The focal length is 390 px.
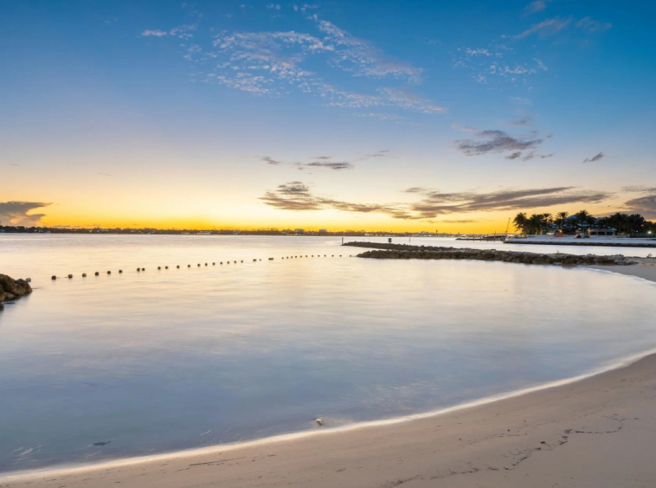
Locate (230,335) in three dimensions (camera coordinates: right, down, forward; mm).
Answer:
(-2496, 2341, 10062)

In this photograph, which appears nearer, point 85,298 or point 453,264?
point 85,298

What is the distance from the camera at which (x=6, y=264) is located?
33.9 m

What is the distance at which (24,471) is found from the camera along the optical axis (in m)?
3.80

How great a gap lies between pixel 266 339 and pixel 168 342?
2333 mm

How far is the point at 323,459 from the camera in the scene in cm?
371

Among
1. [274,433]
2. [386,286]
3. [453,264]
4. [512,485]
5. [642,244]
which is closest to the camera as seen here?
[512,485]

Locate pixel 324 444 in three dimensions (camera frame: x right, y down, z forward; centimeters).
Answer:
(-3, 210, 412)

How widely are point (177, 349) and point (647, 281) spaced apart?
2445 cm

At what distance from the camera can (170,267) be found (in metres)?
32.1

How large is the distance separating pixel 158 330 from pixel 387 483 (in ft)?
29.8

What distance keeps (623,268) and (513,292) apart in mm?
16999

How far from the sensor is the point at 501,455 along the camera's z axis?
11.9 feet

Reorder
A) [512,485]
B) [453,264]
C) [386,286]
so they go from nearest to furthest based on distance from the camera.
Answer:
[512,485]
[386,286]
[453,264]

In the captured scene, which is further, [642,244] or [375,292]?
[642,244]

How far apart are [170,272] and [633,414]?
92.9ft

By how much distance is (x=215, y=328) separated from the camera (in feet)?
35.7

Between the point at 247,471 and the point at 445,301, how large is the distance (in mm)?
13538

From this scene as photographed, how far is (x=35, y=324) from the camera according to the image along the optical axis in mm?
11531

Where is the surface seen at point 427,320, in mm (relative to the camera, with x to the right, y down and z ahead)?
(3080, 2360, 12094)

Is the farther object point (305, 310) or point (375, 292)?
point (375, 292)

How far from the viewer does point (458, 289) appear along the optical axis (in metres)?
19.7

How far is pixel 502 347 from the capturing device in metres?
8.75
